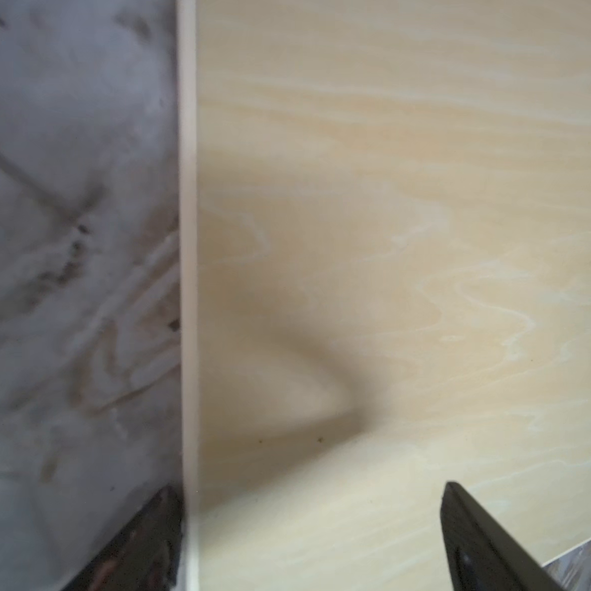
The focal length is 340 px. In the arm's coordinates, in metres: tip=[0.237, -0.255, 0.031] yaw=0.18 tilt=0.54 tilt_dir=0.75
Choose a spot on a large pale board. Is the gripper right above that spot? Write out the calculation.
Large pale board: at (497, 238)
Where the gripper would land: (292, 464)
Gap right in the picture ≈ 0.076 m
Gap up in the picture ≈ 0.066 m
Picture right, in the arm's axes = (cos(yaw), sin(yaw)) = (cos(0.18), sin(0.18)) = (0.984, 0.179)
Picture up, in the arm's axes = (-sin(yaw), cos(yaw)) = (-0.179, 0.984)
Move = gap right · picture right + gap up · picture up = 0.076 · (0.984, 0.179) + 0.066 · (-0.179, 0.984) = (0.063, 0.079) m
New position = tip + move = (0.237, -0.255) + (0.063, 0.079) = (0.300, -0.176) m
Distance to move = √(0.063² + 0.079²) = 0.101 m
Lined up (within 0.02 m)? 0.101 ≥ 0.02, so no
